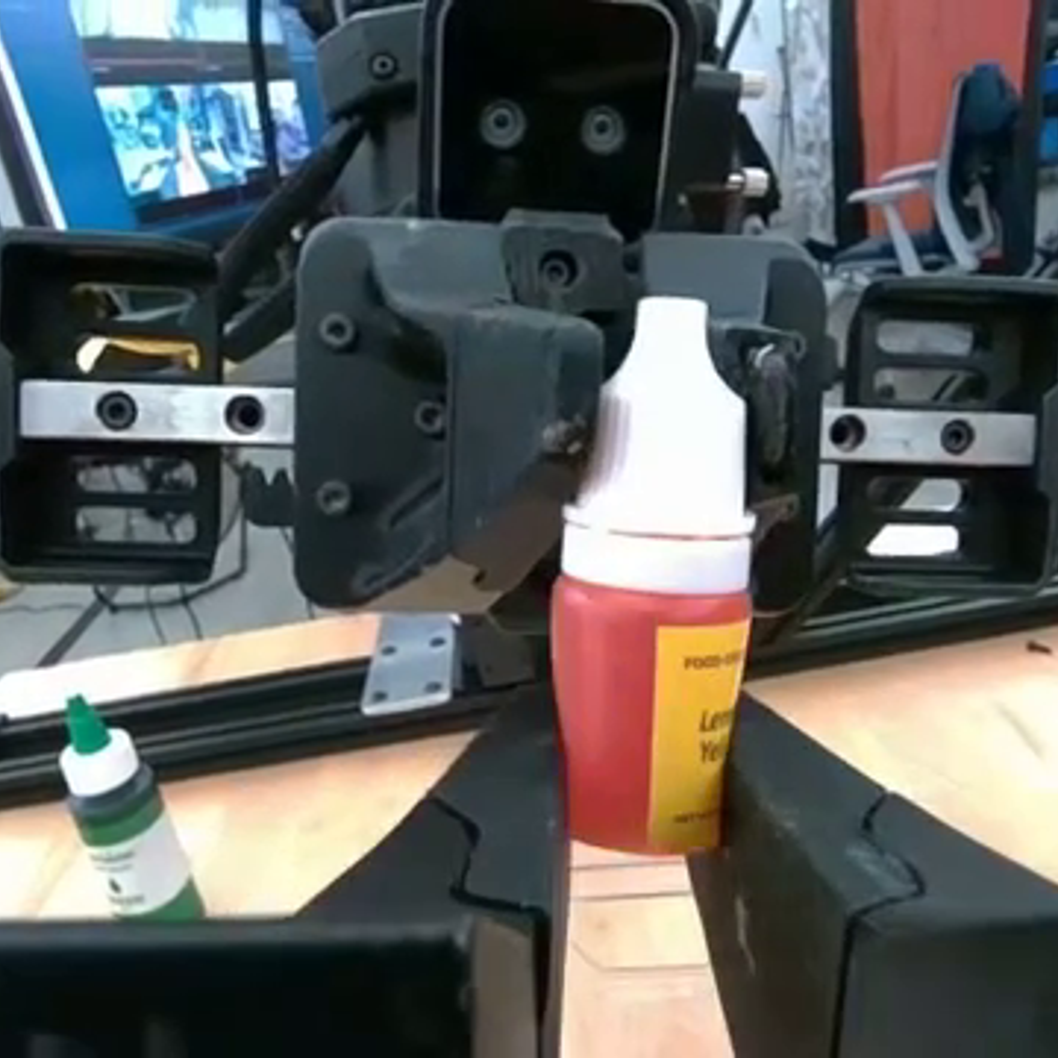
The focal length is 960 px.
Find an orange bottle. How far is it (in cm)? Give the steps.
Location: (650, 603)
Edge pixels: (617, 846), (695, 299)
Apparent span = sqrt((695 - 617)**2 + (846 - 299)**2) = 553 px
Actual span ~ 5.0 cm
Depth = focal length * actual span / apparent span = 960 * 5.0 / 553 = 8.7 cm
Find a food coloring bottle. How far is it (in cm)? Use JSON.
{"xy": [136, 850], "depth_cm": 37.8}
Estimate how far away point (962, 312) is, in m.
0.164
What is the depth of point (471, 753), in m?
0.084
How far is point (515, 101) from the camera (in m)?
0.169
